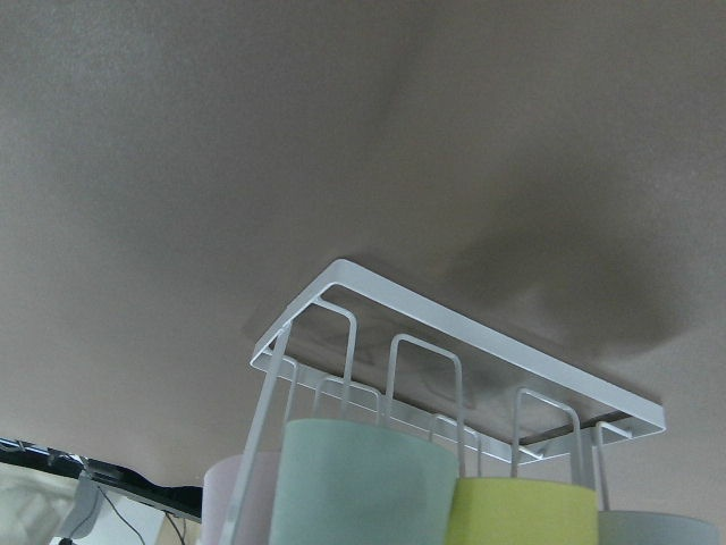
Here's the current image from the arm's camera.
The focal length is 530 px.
Depth order question: does the point at [237, 342] come after the point at [548, 102] going away from the camera? Format: JSON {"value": true}
distance from camera to the point at [292, 203] in inches? Format: JSON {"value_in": 9.0}
What is the direct line distance between the point at [292, 203] and the point at [237, 342] in inches? Format: JSON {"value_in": 6.1}
Find the depth of the point at [172, 241]. (Unit: inches) Format: JSON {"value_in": 10.6}
distance from the point at [332, 235] to the point at [172, 241] in inches? Format: JSON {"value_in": 3.4}
